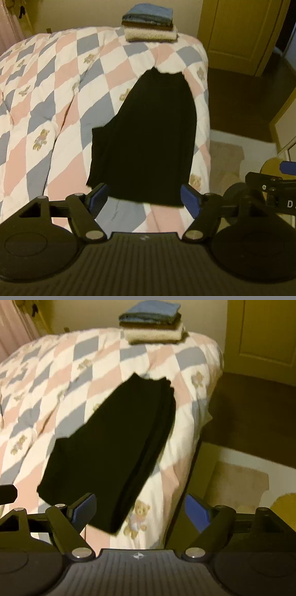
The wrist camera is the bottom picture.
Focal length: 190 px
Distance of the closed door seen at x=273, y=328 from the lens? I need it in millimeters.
~1022mm
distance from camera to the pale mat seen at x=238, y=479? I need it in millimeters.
~978mm
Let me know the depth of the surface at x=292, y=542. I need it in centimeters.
~5cm
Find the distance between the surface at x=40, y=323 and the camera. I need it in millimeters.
~1647mm
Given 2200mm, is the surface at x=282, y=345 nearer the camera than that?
yes
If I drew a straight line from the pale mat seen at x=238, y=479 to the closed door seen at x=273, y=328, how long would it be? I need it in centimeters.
~120cm
